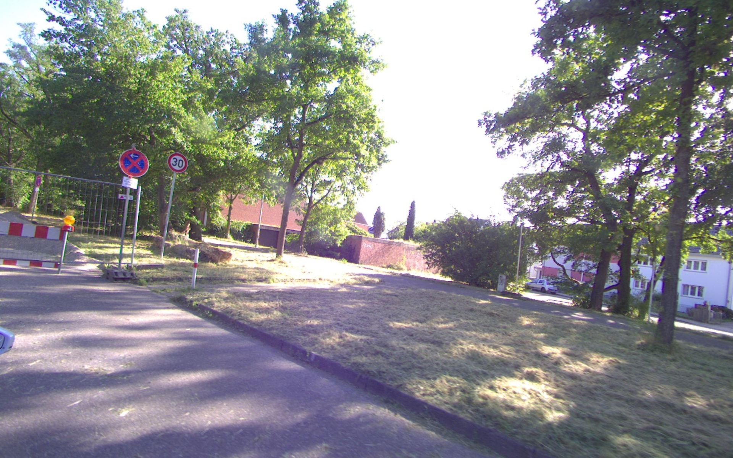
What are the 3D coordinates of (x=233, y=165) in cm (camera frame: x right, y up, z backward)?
(-641, 341, -1800)

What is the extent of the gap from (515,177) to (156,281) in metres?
21.3

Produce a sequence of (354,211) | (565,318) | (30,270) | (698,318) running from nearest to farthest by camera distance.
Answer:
(30,270)
(565,318)
(354,211)
(698,318)

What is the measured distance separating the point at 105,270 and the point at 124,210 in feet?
41.8

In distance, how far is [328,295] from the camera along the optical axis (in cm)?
923

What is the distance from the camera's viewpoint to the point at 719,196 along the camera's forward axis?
1444 centimetres

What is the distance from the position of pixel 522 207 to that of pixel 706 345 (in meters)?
14.4

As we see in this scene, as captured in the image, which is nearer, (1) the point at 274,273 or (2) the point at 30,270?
(2) the point at 30,270

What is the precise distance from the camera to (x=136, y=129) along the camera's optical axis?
16145 millimetres

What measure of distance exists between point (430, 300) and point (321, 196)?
19.1 meters

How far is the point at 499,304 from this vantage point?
12539 mm

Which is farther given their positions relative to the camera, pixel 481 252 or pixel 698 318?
pixel 698 318

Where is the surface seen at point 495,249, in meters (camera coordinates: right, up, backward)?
(6.99, -0.52, -20.62)

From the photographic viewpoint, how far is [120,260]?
10.7 metres

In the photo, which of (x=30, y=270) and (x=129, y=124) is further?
(x=129, y=124)

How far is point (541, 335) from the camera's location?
756cm

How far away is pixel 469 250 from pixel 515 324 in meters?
11.9

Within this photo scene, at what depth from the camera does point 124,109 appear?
581 inches

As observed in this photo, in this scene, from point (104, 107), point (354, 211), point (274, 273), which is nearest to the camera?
point (274, 273)

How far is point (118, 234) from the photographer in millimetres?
22053

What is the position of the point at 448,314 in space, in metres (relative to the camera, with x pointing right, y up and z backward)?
(1.83, -1.65, -8.61)

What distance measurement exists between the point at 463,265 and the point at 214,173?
46.6ft

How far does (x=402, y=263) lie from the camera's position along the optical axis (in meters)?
33.2
